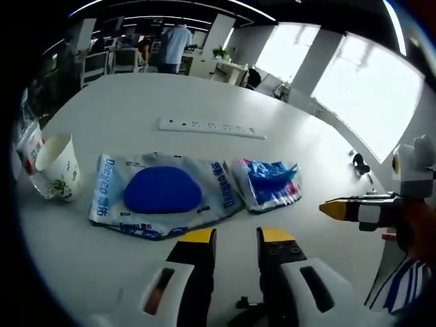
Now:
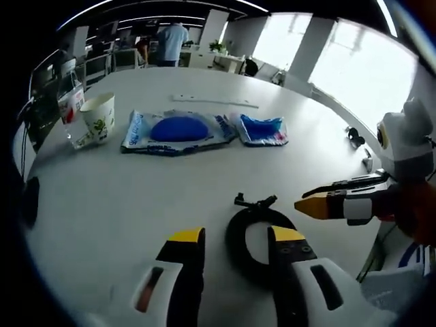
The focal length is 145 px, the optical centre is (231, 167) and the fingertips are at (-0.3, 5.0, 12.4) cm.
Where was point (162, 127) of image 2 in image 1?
[139, 187]
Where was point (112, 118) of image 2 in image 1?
[74, 171]
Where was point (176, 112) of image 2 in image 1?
[158, 158]
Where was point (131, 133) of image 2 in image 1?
[99, 195]
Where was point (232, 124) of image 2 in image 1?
[234, 177]
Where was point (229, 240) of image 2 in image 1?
out of view
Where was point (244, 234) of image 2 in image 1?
out of view
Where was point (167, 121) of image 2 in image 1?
[147, 175]
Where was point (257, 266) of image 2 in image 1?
out of view
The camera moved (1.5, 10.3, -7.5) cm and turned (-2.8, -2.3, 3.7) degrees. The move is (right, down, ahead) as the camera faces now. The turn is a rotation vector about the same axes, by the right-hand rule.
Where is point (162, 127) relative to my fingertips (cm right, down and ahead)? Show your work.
Match in image 1: (139, 187)
Lens distortion: too large to triangulate
Depth ≈ 24.5 cm
Right of the camera ≈ -13.1 cm
Down from the camera ≈ -7.6 cm
From the fingertips = (right, down, depth) − fingertips = (-13.1, -7.6, 24.5) − (-0.3, 5.0, 12.4) = (-12.8, -12.6, 12.1) cm
Between the fingers? no
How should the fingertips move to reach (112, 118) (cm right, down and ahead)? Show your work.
Match in image 1: (74, 171)
Lens distortion: too large to triangulate
Depth ≈ 18.6 cm
Right of the camera ≈ -21.8 cm
Down from the camera ≈ -9.1 cm
From the fingertips = (right, down, depth) − fingertips = (-21.8, -9.1, 18.6) − (-0.3, 5.0, 12.4) = (-21.5, -14.1, 6.2) cm
Between the fingers? no
